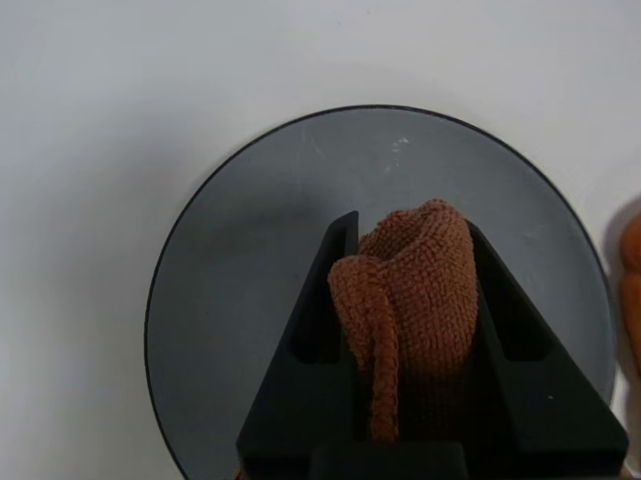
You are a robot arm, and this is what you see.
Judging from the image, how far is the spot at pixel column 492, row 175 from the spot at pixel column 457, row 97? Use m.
0.06 m
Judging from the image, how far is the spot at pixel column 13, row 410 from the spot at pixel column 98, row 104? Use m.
0.19 m
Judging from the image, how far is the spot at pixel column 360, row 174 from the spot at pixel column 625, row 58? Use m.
0.15 m
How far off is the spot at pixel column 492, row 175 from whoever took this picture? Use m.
0.21 m
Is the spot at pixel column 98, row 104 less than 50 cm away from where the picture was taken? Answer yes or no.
Yes
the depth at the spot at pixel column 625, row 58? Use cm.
22 cm
